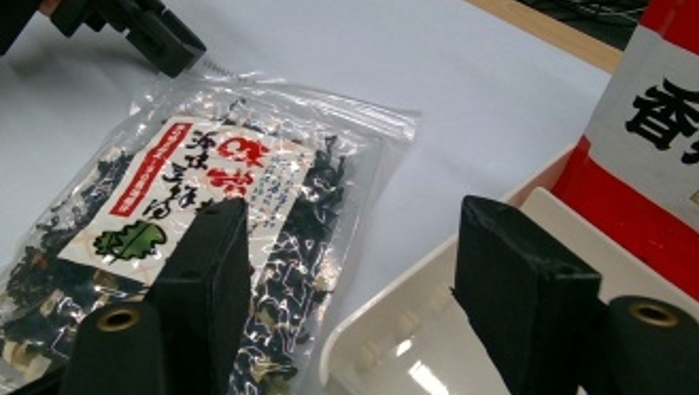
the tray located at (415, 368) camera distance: 22.4 centimetres.
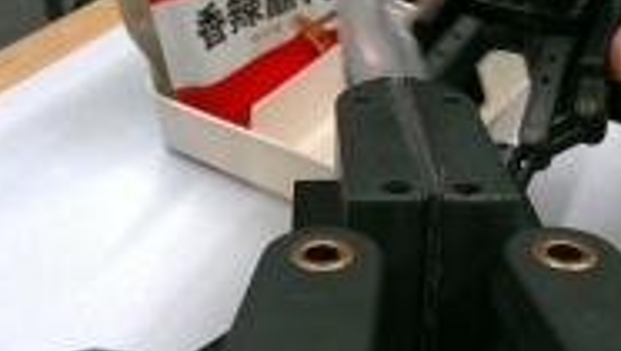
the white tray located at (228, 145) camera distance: 46.1 centimetres.
